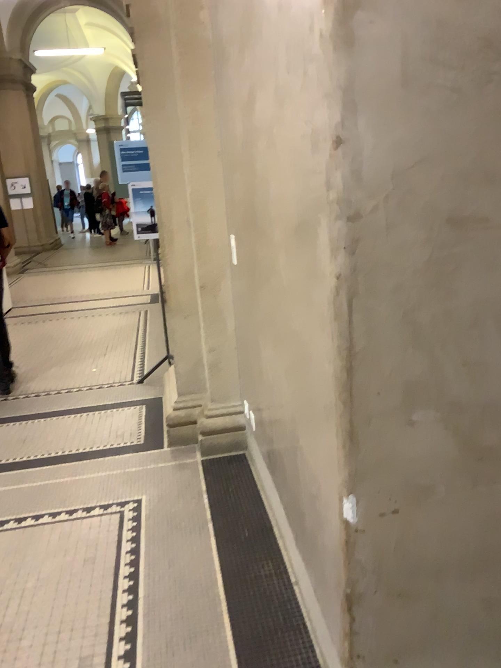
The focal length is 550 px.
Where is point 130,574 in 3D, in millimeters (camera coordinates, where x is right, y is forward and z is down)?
(-487, 2232, 974)

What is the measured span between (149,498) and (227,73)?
1.99 meters

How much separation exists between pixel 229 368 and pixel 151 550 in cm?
108

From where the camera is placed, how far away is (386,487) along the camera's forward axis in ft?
4.29

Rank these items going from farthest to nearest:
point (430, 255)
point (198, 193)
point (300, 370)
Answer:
point (198, 193), point (300, 370), point (430, 255)

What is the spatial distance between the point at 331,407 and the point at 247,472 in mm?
1711

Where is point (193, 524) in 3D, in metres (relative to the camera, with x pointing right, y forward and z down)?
(-0.27, 2.52, 0.88)

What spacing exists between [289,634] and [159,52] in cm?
281

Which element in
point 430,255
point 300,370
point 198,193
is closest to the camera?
point 430,255

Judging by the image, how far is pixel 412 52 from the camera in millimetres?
1042

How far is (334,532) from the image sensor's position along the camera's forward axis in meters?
1.38

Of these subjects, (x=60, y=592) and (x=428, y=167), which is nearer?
(x=428, y=167)

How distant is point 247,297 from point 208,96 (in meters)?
1.07

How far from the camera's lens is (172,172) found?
2957mm

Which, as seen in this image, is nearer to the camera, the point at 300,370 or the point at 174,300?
the point at 300,370

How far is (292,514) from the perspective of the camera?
1978 millimetres

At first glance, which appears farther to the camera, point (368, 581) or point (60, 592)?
point (60, 592)

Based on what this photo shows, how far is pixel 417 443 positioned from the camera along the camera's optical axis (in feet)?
4.15

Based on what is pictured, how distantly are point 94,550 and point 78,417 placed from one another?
5.02 feet

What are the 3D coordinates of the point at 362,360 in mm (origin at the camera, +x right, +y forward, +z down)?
(245, 1224, 62)

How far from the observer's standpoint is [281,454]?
2.07 metres

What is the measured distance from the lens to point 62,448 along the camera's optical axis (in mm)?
3355

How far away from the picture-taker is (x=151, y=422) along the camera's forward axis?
11.9ft
